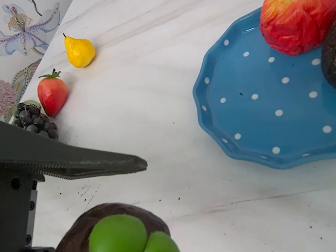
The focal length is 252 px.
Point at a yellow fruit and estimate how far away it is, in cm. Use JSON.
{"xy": [79, 52], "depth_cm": 47.8}
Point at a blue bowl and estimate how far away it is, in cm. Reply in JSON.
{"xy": [269, 102], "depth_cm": 28.0}
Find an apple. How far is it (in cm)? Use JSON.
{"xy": [300, 9], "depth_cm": 23.0}
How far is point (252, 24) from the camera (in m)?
0.319
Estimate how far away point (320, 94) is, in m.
0.255
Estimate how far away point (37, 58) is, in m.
0.685
